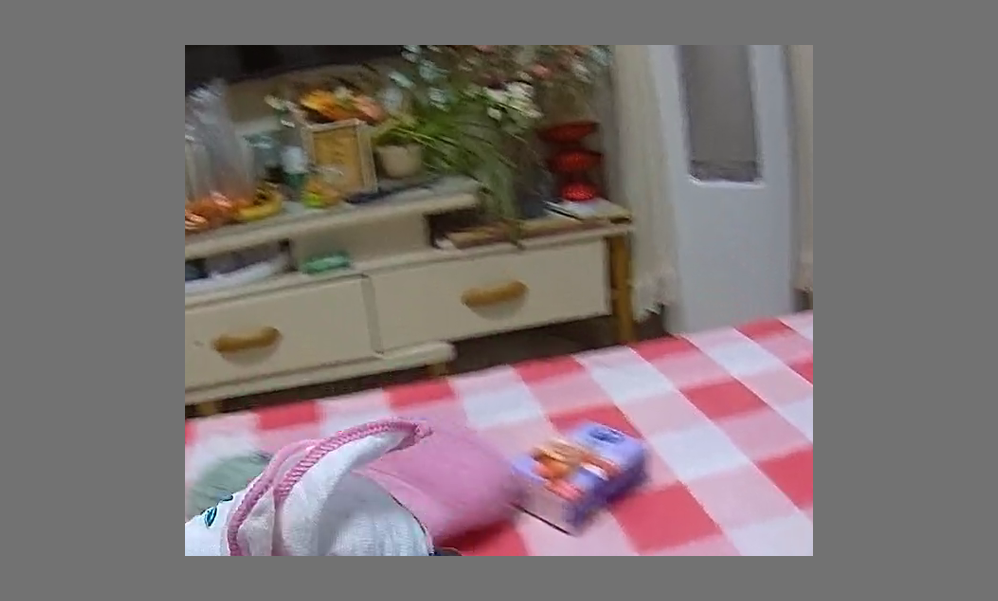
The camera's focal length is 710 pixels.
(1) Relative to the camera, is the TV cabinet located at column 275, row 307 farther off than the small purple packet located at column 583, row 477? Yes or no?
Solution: Yes.
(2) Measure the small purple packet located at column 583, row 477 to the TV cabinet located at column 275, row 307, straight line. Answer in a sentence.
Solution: My estimate is 1.10 metres.
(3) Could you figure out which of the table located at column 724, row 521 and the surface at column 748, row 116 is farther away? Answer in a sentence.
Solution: The surface at column 748, row 116 is more distant.
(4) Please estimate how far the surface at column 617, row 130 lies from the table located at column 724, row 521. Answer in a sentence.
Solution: It's about 1.41 metres.
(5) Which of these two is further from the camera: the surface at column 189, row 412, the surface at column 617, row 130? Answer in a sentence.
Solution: The surface at column 617, row 130 is farther.
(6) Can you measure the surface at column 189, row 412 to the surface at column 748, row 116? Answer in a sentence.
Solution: It's about 1.33 metres.
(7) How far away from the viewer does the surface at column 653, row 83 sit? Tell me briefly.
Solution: About 1.38 metres.
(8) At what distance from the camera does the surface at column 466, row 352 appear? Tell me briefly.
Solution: About 1.53 metres from the camera.
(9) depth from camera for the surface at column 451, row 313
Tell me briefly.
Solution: About 1.45 metres.
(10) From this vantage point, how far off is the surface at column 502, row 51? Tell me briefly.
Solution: Approximately 1.54 metres.
